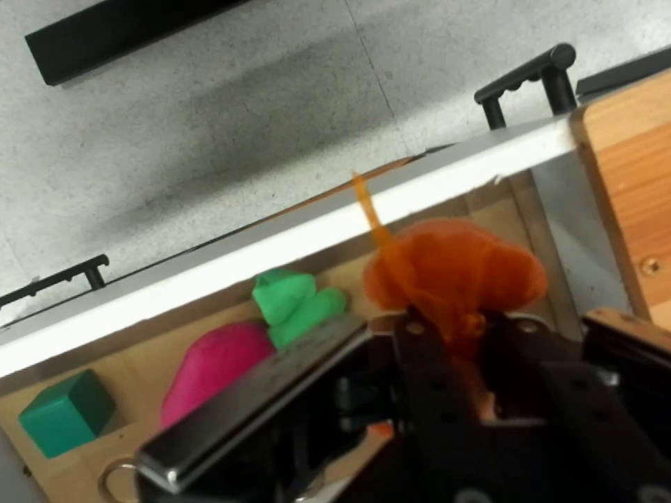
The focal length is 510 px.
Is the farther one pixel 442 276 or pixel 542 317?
pixel 542 317

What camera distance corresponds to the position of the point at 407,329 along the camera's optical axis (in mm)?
131

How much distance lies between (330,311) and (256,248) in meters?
0.080

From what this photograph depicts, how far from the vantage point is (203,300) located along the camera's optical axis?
285mm

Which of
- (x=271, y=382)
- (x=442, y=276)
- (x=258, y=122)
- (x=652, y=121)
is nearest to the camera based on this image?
(x=271, y=382)

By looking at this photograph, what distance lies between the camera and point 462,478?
0.072 meters

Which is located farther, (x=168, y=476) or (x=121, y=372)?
(x=121, y=372)

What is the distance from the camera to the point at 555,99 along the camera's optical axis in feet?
1.050

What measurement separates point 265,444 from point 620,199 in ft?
0.503

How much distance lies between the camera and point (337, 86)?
735 millimetres

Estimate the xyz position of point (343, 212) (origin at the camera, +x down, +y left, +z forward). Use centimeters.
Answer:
(-1.6, -0.3, 20.3)

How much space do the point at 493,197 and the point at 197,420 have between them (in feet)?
0.679

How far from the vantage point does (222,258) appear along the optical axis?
207 millimetres

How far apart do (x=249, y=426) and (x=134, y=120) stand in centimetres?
76.2

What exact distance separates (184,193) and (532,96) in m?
0.530

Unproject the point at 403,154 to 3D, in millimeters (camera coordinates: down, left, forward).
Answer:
(-143, -100, 748)

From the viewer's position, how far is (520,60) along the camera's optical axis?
0.707 m

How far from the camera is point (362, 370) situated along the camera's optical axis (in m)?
0.116

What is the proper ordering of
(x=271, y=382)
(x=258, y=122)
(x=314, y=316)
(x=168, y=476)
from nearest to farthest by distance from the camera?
1. (x=168, y=476)
2. (x=271, y=382)
3. (x=314, y=316)
4. (x=258, y=122)

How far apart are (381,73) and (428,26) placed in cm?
8.9

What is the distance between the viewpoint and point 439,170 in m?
0.202

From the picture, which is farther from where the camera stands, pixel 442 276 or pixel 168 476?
pixel 442 276

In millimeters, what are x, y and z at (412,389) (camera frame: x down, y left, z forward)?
(26, -15, 97)
